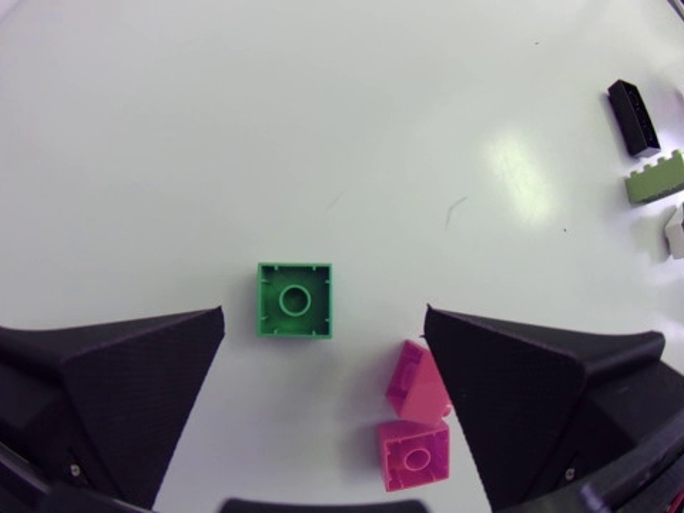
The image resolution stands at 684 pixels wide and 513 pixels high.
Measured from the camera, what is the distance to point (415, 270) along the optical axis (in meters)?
0.159

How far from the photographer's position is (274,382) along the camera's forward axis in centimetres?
14.9

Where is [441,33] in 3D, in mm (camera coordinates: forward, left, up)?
(178, -72, 152)

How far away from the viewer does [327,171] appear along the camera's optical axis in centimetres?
16.2

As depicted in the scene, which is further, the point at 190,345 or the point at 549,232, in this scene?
the point at 549,232

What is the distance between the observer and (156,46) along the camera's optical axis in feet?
0.550

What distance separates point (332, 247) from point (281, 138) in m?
0.064

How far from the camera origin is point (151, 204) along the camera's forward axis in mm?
155

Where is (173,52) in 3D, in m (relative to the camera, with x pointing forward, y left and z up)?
(0.167, 0.115, 0.139)

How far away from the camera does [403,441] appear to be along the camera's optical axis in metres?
0.132

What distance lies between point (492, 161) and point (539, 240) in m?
0.053

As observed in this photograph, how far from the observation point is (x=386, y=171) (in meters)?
0.164

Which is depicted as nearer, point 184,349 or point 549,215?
point 184,349

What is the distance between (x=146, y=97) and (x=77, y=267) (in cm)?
11.7

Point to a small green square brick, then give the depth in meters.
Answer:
(295,301), 0.137 meters

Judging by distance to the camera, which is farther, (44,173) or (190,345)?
(44,173)

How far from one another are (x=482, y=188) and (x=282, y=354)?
0.137 m

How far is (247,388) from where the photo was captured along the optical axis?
0.148m
